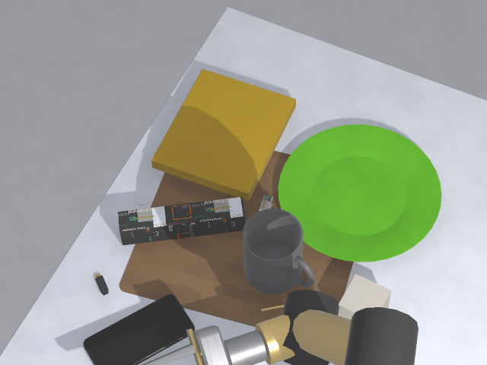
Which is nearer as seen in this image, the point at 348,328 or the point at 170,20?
the point at 348,328

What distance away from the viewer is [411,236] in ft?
6.201

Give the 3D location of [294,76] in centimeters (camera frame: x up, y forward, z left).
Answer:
(18.5, 208.7, -8.9)

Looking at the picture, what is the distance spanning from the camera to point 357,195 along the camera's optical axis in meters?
1.946

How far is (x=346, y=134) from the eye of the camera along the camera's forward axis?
6.558 ft

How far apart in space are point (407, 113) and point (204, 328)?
581 mm

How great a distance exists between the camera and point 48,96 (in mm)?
2899

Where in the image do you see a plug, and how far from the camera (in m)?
[101, 284], 1.867 m

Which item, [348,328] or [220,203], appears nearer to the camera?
[348,328]

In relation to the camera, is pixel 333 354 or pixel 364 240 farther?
pixel 364 240

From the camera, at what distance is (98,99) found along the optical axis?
113.74 inches

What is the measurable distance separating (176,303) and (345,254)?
0.899 feet

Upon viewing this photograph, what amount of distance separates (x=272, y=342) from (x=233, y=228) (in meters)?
0.271

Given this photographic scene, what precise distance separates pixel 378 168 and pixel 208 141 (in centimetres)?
28.4

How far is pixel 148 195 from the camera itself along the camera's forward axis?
1959 millimetres

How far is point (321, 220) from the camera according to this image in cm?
192.0

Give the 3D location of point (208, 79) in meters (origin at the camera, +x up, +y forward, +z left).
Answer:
(0.177, 2.056, 0.061)

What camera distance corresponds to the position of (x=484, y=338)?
180.8 centimetres
